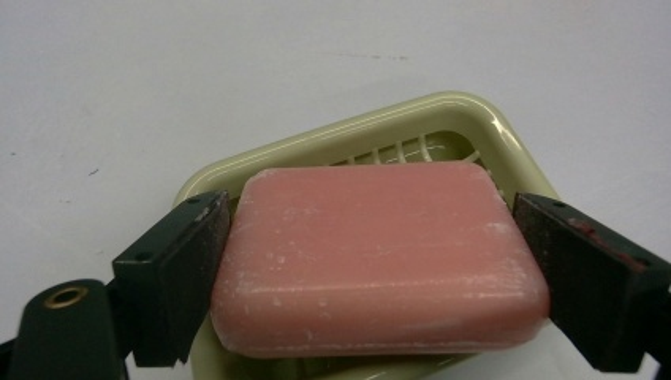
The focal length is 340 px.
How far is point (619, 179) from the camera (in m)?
0.145
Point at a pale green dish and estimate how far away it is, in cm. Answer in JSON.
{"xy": [443, 127], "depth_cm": 13.2}
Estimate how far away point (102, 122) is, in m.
0.170
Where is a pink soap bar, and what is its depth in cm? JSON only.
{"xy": [379, 265], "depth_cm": 7.3}
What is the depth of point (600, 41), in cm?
17.7
